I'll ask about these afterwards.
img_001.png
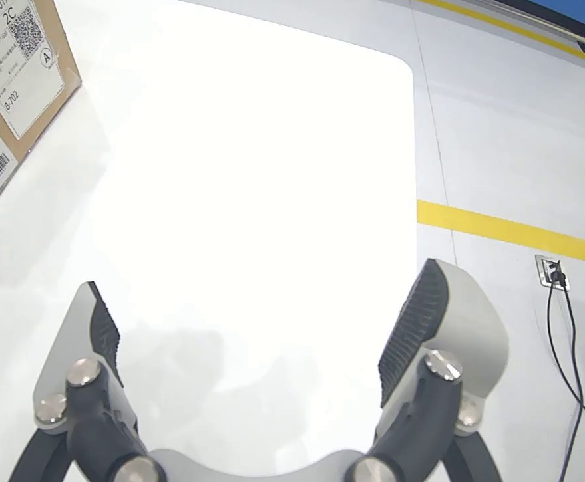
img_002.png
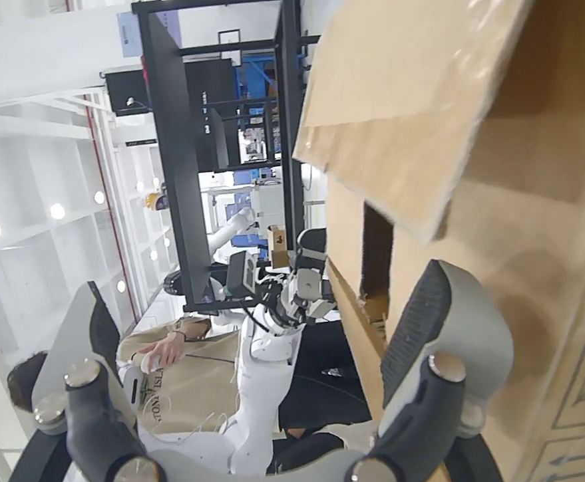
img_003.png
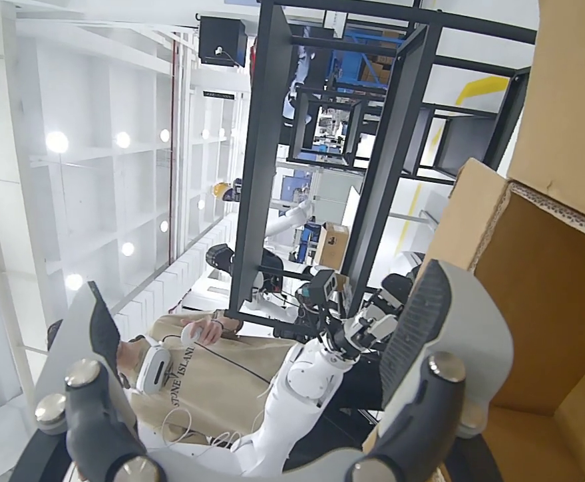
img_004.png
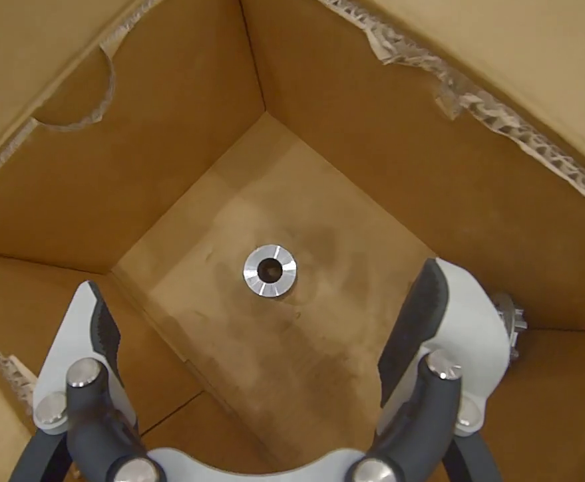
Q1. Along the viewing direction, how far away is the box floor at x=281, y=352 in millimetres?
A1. 266 millimeters

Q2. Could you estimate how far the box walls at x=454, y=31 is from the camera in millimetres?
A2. 138 millimeters

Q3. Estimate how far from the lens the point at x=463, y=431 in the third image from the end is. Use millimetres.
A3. 77 millimeters

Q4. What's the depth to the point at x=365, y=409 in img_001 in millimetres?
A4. 212 millimeters

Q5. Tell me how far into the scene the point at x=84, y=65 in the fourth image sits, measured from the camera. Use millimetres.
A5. 155 millimeters

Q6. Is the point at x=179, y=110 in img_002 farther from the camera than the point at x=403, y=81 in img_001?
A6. yes

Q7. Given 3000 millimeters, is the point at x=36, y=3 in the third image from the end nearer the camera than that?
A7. no

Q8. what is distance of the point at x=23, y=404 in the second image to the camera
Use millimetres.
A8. 928 millimeters

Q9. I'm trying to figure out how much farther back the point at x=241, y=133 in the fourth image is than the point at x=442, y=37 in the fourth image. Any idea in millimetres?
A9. 168 millimeters

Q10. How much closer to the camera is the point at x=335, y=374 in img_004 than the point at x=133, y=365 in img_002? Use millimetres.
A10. 657 millimeters

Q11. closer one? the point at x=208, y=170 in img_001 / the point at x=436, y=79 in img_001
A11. the point at x=208, y=170 in img_001

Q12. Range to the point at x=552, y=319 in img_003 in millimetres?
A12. 292 millimeters

